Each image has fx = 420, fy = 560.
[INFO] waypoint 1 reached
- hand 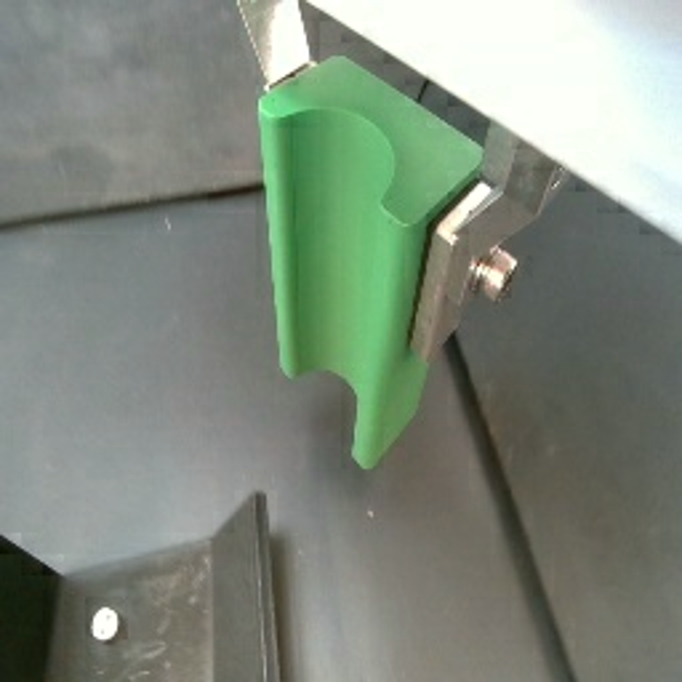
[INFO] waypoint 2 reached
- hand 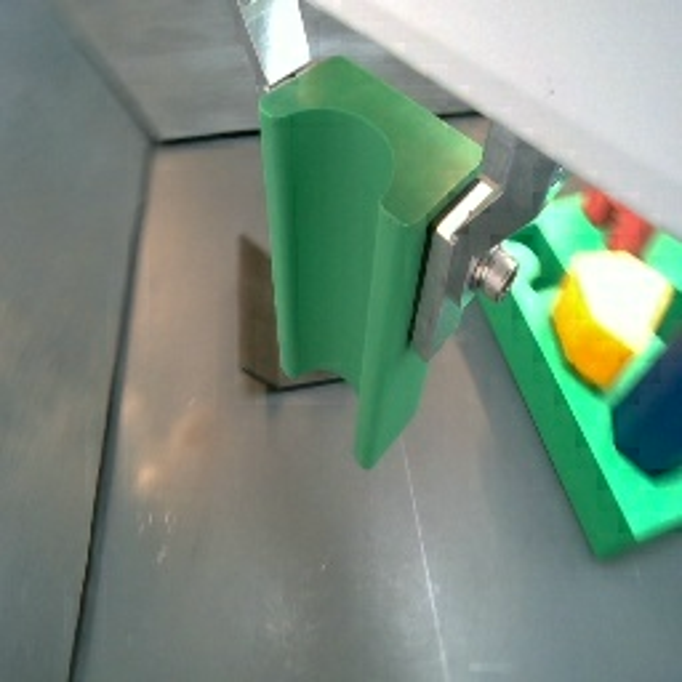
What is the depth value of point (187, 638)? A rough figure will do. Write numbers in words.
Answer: two hundred ninety millimetres
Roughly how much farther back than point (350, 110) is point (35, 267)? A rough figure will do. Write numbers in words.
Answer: two hundred twenty-eight millimetres
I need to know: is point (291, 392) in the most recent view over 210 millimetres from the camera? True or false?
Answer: true
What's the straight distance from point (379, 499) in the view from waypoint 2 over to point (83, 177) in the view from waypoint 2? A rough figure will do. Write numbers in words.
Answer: three hundred eighty-five millimetres
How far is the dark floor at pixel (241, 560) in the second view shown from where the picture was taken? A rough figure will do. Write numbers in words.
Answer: three hundred twelve millimetres
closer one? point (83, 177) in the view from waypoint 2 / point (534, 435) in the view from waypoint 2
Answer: point (534, 435) in the view from waypoint 2
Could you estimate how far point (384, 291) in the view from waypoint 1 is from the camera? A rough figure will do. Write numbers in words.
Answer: one hundred eighteen millimetres
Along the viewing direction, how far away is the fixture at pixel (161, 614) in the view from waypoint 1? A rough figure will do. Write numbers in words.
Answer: one hundred eighty-six millimetres
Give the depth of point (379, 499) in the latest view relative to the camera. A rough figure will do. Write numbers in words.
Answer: three hundred thirty-two millimetres
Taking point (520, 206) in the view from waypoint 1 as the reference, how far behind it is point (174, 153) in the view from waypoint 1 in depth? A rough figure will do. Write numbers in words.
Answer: two hundred seventeen millimetres
